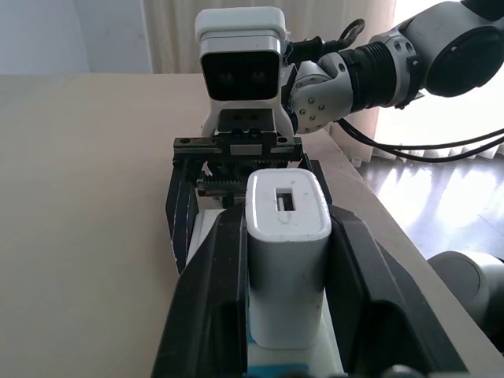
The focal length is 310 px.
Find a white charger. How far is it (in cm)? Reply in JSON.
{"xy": [287, 216], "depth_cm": 8.3}
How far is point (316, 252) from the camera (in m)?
0.079
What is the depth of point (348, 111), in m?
0.279
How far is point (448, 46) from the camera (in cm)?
23.1
